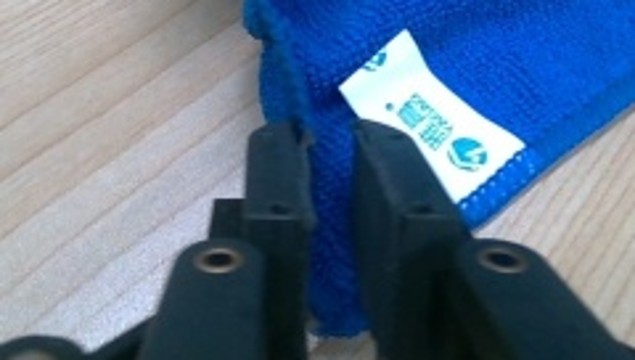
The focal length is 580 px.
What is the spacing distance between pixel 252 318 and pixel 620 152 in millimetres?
98

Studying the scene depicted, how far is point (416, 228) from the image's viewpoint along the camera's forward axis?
7.4 cm

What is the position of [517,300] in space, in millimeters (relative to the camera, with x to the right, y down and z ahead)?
(21, 13, 65)

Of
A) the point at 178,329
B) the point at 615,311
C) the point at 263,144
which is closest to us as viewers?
the point at 178,329

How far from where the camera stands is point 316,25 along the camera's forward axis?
11.3 cm

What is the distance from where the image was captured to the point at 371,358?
10.4 centimetres

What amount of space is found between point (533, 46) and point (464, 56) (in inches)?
0.62

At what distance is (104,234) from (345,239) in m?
0.047

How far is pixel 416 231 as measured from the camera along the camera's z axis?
74 millimetres

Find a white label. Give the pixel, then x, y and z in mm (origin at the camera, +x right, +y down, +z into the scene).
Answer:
(432, 112), at (21, -13, 109)

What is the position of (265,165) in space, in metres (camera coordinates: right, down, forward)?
(-0.008, -0.002, 0.085)

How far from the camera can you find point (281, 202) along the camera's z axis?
7.6cm

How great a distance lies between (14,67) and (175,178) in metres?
0.047

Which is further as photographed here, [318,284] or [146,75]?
[146,75]

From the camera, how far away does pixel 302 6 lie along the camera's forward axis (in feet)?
0.378

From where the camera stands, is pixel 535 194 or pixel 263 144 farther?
pixel 535 194

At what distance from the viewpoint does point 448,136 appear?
0.346 feet

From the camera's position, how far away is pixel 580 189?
12.2cm
